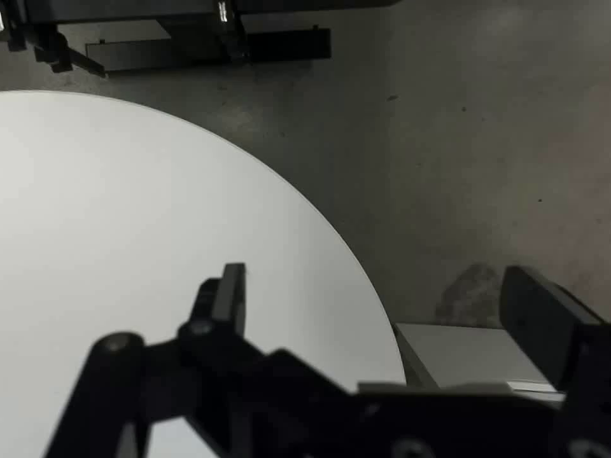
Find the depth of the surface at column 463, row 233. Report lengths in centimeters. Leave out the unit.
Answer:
141.6
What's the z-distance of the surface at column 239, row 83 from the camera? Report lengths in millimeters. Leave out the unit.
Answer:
1336
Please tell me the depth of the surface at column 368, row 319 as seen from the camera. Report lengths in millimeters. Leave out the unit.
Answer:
598
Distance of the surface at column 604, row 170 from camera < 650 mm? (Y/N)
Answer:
N
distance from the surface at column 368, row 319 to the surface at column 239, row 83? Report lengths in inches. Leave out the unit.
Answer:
37.4
